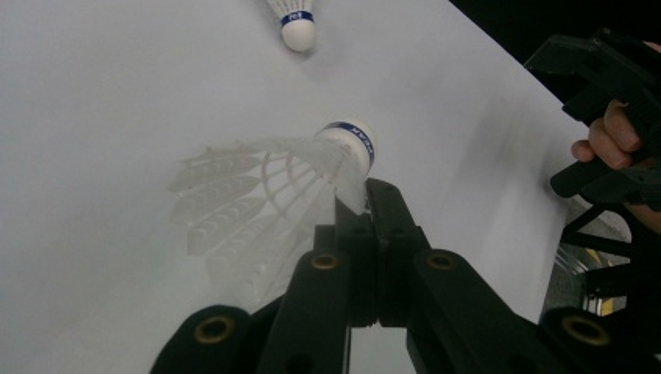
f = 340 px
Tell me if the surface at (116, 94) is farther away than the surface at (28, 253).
yes

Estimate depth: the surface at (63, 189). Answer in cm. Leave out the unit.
16.3

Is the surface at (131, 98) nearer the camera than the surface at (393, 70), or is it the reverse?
surface at (131, 98)

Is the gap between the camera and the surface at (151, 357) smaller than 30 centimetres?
yes

